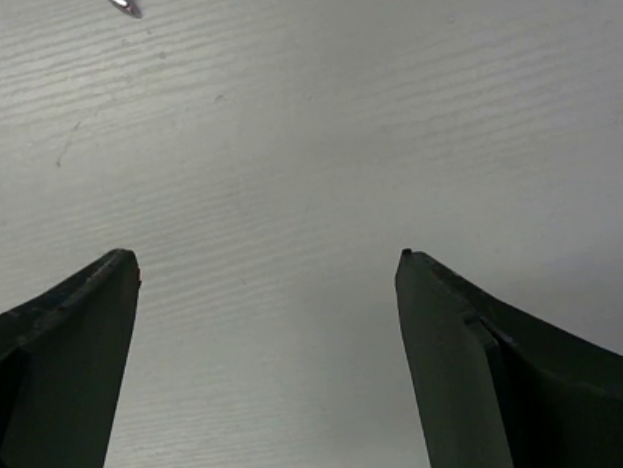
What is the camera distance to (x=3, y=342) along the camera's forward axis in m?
0.086

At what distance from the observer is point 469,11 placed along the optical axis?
8.86 inches

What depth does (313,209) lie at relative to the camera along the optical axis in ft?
0.784

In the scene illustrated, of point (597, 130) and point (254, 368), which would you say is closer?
point (597, 130)

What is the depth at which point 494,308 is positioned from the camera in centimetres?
10.5

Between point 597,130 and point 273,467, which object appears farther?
point 273,467

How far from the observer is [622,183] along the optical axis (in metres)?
0.229

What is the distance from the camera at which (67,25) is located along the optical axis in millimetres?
238

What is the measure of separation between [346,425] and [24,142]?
0.572 feet

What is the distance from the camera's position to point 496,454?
0.089m

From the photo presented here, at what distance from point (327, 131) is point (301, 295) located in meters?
0.064

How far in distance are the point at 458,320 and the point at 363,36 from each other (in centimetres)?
15.5

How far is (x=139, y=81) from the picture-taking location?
0.782 ft

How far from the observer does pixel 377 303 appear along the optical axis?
24.2cm

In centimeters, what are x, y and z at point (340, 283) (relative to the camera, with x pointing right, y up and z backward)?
(1.1, -1.9, -24.2)

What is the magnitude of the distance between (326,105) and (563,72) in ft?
0.284

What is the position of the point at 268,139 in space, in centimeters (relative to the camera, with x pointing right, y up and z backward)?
(-1.7, 3.7, -23.7)

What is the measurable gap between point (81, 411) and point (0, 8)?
20.1 centimetres

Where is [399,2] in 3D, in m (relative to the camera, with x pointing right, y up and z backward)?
(0.033, 0.087, -0.227)
